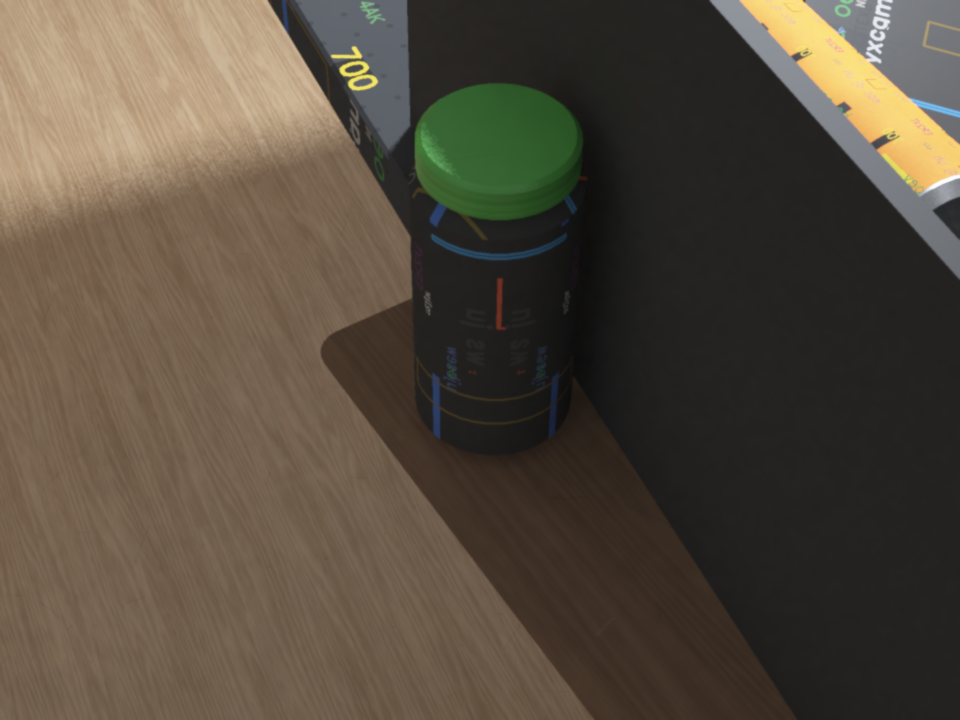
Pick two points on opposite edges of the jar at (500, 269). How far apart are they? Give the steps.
Physical size ≈ 5.8 cm
Endpoints: (411, 269), (580, 269)
Size in the image = 580 - 411 = 169 px
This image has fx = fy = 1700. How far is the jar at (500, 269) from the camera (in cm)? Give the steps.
Depth = focal length · physical size / size in the image = 1700 · 5.8 / 169 = 58.3 cm
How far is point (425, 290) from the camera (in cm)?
59.0
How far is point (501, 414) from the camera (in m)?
0.620
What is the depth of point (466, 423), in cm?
62.6
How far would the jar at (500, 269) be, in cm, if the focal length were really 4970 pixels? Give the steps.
Depth = focal length · physical size / size in the image = 4970 · 5.8 / 169 = 170.6 cm
